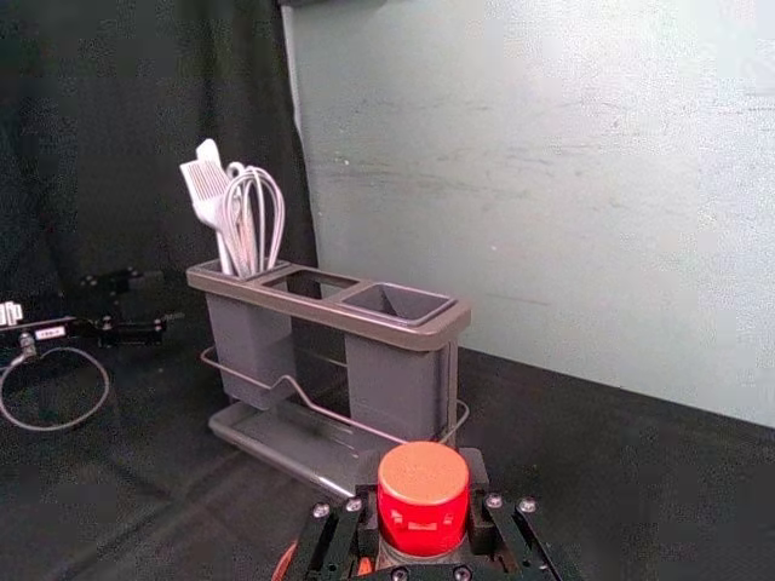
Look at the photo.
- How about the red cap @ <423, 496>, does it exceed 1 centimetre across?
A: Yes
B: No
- A
